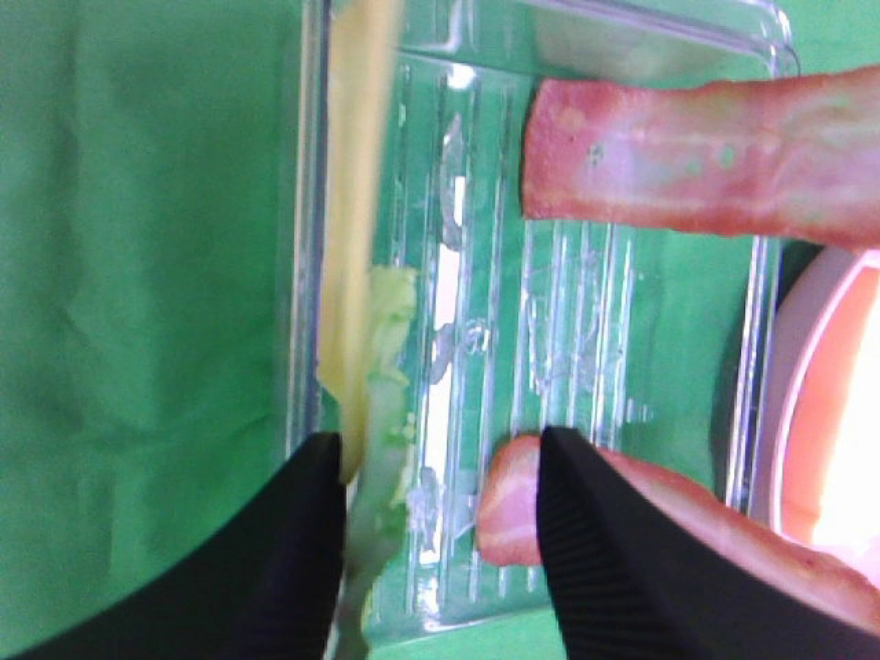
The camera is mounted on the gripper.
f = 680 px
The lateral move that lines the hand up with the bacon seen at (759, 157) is 90 millimeters right.
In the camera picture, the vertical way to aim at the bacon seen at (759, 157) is up.
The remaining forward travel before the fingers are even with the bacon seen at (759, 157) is 87 millimeters.
